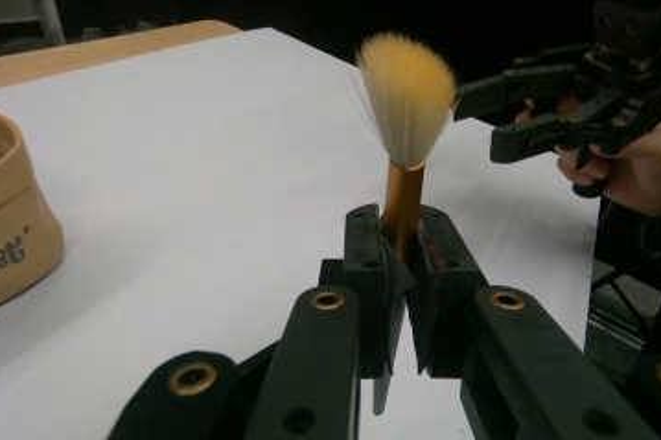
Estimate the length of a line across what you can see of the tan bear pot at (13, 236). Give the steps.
True size ≈ 8.7 cm
Edges: (12, 124), (12, 297)
Apparent size = 297 − 124 = 173 px
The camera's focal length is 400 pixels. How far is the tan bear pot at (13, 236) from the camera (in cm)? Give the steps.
Depth = focal length × true size ÷ apparent size = 400 × 8.7 ÷ 173 = 20.1 cm
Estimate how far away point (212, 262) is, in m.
0.25
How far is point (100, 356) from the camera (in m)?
0.20
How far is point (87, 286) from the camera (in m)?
0.22
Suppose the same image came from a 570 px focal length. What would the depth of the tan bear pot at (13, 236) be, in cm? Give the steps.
Depth = focal length × true size ÷ apparent size = 570 × 8.7 ÷ 173 = 28.7 cm
